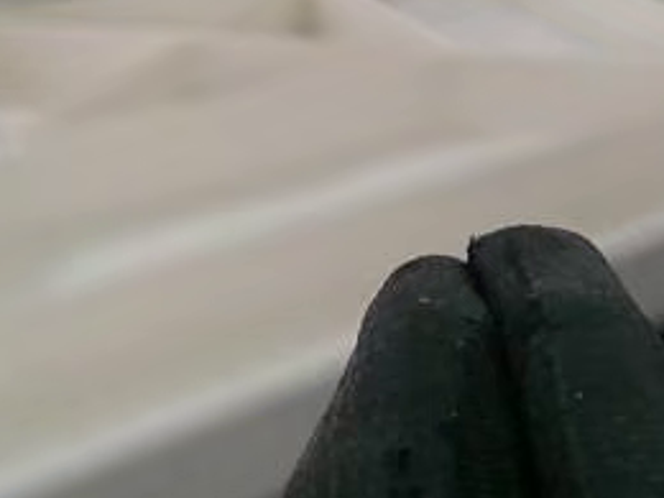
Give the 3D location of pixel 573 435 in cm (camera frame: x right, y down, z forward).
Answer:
(1.5, 1.2, 6.7)

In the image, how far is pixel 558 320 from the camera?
0.077m

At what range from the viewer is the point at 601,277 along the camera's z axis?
0.085 metres

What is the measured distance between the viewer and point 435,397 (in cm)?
7.0

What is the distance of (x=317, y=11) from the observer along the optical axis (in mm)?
454

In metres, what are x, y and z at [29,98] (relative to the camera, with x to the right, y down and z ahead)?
(-0.107, -0.054, 0.378)

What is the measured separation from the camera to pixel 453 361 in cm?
7.4

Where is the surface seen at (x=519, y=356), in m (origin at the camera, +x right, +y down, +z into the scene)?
(0.014, 0.008, 0.076)

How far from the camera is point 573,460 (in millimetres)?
65

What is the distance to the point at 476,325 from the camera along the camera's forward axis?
0.079 m

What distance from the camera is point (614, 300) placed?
8.1 centimetres

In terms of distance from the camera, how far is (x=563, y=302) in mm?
79
